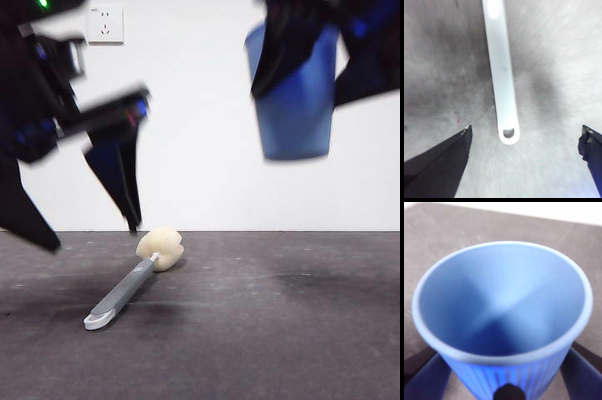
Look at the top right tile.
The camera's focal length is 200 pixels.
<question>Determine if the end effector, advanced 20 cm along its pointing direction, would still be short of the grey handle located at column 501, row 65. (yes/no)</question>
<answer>no</answer>
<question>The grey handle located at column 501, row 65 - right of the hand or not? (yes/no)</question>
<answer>no</answer>
